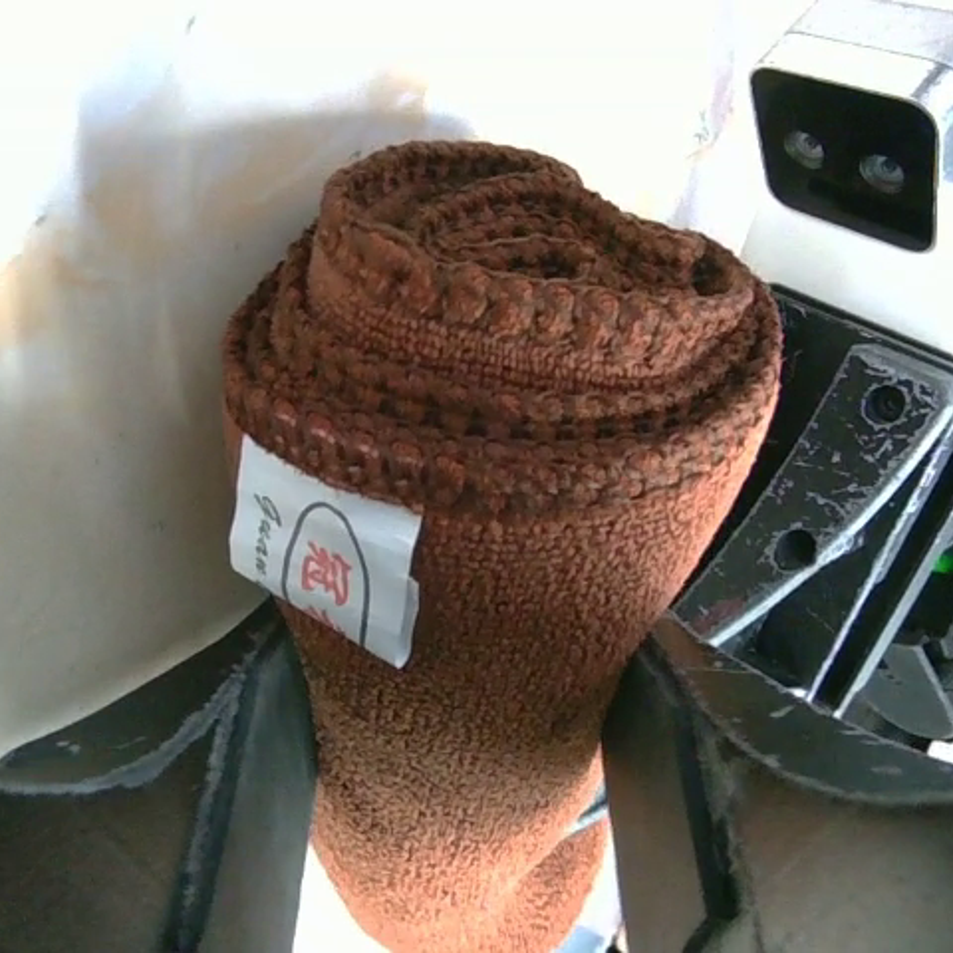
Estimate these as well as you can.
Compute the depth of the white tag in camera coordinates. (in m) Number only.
0.093
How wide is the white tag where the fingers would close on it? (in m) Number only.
0.023
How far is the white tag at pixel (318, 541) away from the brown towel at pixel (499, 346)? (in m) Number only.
0.029
